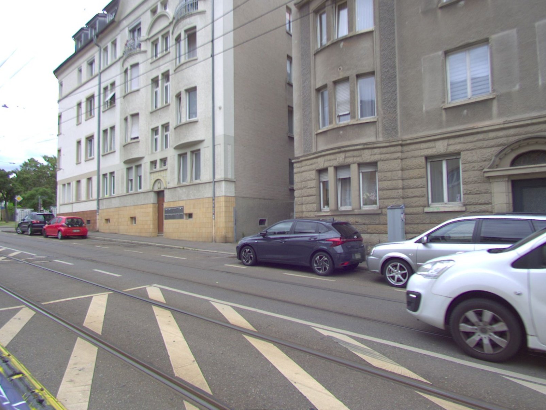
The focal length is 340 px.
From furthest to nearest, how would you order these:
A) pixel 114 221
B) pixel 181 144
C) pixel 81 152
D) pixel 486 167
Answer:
1. pixel 81 152
2. pixel 114 221
3. pixel 181 144
4. pixel 486 167

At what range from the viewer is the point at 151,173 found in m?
21.0

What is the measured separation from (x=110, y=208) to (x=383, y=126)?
66.2ft

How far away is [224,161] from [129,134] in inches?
359

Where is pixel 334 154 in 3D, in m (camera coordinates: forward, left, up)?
(12.85, -2.32, 1.82)

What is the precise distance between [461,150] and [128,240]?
16.4 metres

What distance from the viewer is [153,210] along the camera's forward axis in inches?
819

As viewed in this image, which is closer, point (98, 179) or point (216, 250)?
point (216, 250)

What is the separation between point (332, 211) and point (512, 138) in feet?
19.0

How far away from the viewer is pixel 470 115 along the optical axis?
10608 millimetres

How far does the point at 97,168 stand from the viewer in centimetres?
2580

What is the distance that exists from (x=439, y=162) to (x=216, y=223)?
10.2m

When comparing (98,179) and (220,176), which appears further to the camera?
(98,179)

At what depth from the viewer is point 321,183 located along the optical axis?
540 inches

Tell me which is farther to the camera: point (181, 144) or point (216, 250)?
point (181, 144)

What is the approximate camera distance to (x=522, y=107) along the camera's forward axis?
977 cm

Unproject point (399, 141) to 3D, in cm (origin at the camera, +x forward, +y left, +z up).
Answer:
(1169, -427, 210)

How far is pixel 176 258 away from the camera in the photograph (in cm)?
1119

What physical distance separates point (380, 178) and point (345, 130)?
218 centimetres

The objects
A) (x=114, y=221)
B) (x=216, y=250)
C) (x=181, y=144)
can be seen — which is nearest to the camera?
(x=216, y=250)

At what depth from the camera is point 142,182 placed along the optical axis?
2460 cm

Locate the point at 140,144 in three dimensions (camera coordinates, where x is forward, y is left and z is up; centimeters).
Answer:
(2163, 852, 380)

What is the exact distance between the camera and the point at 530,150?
9.78 m
